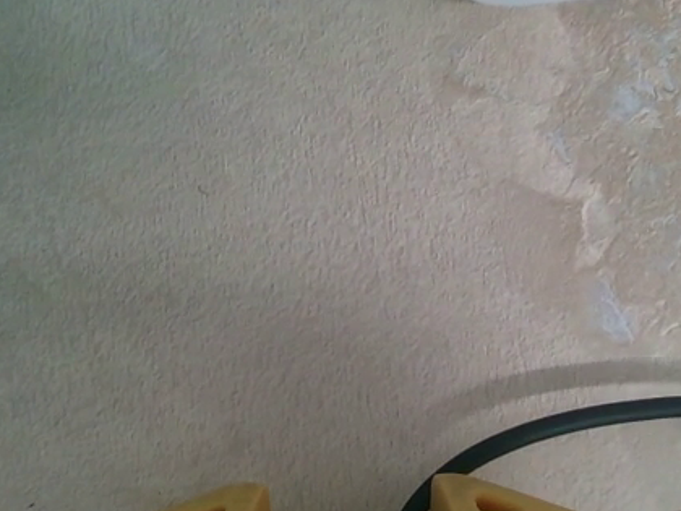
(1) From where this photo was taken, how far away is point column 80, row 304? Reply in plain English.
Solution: Close to 3.9 inches.
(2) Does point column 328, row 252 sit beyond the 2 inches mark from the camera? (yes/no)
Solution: yes
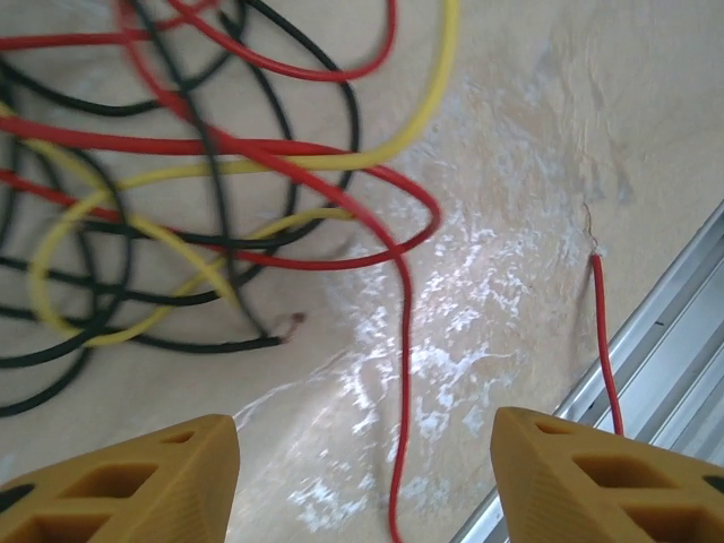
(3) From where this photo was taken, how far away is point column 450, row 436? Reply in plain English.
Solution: Close to 6.9 inches.
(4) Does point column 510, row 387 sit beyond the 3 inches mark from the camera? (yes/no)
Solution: yes
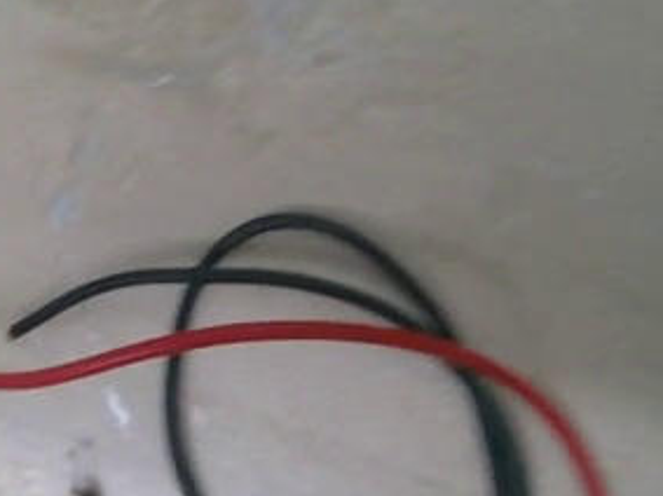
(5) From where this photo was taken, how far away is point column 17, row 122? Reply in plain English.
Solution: Close to 7.6 inches.
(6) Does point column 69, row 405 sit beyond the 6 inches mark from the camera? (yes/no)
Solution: yes
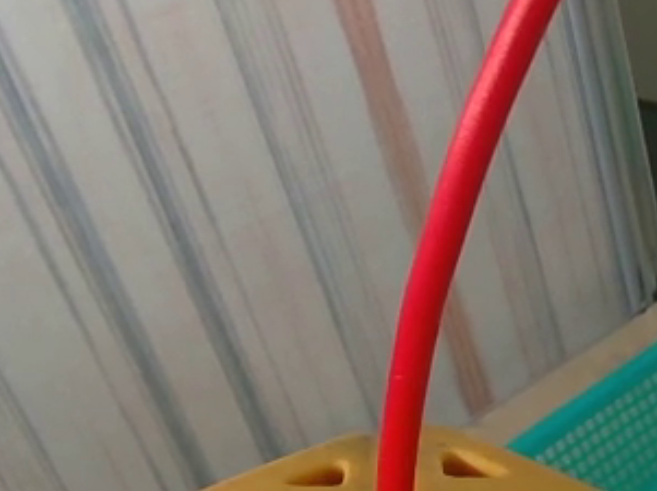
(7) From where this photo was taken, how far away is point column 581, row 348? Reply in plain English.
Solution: Close to 39.8 inches.
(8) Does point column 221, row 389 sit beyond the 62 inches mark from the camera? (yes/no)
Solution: no
